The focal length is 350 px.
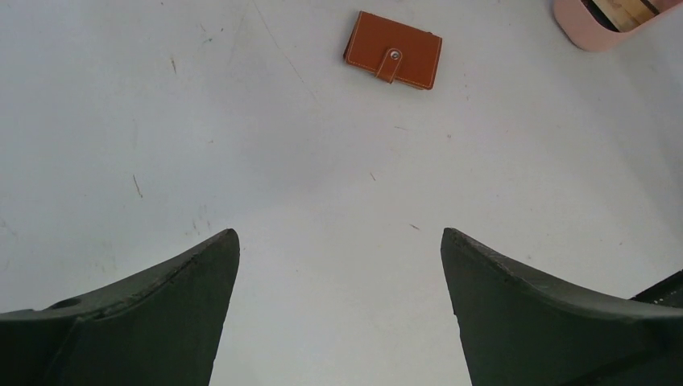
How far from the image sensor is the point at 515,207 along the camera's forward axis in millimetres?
392

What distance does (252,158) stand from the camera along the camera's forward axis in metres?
0.37

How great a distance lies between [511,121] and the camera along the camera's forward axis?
16.36 inches

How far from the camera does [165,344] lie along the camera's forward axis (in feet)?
0.29

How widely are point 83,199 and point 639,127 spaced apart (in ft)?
2.13

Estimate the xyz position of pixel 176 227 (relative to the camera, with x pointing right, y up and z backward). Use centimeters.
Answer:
(-16.5, -3.3, -34.3)

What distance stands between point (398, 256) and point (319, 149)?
0.14m

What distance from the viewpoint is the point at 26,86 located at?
0.35 metres

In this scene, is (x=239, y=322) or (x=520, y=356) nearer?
(x=520, y=356)

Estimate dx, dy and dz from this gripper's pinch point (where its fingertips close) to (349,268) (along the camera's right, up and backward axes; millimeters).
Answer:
(8, -59, -205)

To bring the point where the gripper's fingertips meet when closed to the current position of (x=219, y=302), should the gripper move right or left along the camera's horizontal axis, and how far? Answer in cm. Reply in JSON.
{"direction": "left", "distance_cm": 4.3}

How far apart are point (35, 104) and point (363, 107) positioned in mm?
342

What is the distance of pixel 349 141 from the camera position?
0.39 meters

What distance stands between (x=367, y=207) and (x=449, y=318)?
142mm

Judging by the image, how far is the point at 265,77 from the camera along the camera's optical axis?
1.276 ft

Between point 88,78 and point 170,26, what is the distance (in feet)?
0.34

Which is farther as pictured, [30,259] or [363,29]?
[363,29]

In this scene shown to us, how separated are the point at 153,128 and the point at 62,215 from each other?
4.69 inches

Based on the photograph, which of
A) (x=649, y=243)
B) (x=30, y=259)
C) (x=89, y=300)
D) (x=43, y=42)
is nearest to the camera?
(x=89, y=300)

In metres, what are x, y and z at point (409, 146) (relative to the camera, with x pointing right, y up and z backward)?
(0.075, 0.054, -0.392)

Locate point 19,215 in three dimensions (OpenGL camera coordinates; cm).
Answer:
(-30.9, -2.1, -32.8)

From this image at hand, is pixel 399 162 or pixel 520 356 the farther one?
pixel 399 162

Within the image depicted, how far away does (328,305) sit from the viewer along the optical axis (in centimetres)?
34.4

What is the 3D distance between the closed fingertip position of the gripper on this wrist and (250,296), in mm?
223

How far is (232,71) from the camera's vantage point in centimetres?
38.5

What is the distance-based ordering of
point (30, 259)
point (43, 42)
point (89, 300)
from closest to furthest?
point (89, 300)
point (30, 259)
point (43, 42)

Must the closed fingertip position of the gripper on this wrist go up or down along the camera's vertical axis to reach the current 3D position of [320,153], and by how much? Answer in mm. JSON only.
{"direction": "up", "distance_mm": 63}
